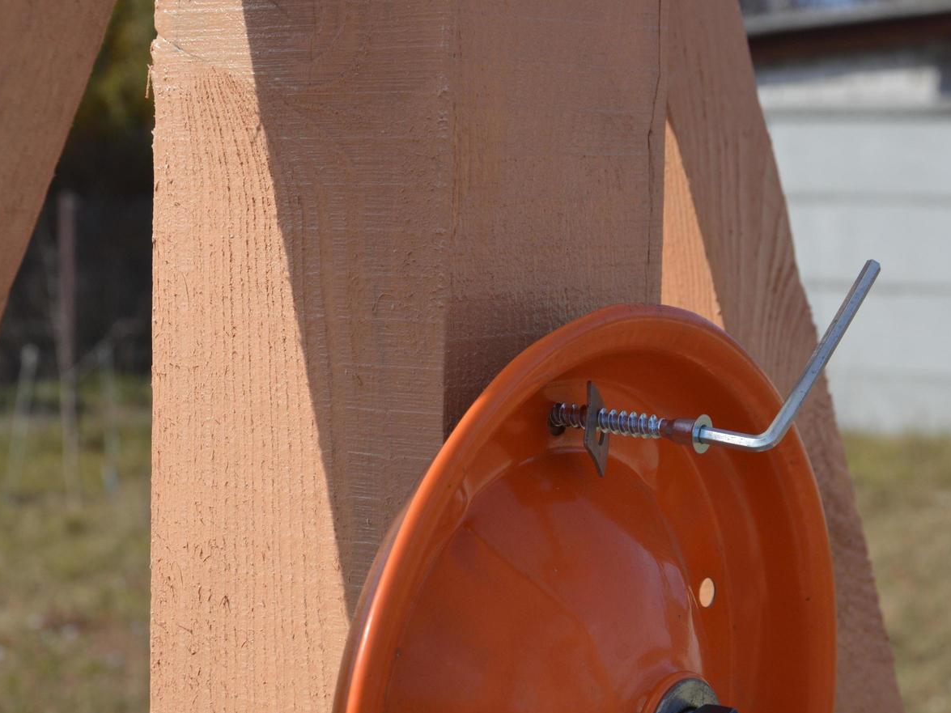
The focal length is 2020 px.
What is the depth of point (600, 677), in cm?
55.8
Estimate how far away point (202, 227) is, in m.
0.618
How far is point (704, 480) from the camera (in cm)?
63.1
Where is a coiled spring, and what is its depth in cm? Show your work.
Position in the image: (607, 420)
Edge pixels: (550, 413), (661, 427)
Span in the image = √((661 - 550)² + (427 - 413)²) = 112 px
Actual span ≈ 3.2 cm
Distance from the camera = focal length × actual span / span in the image = 2020 × 3.2 / 112 = 57.7 cm
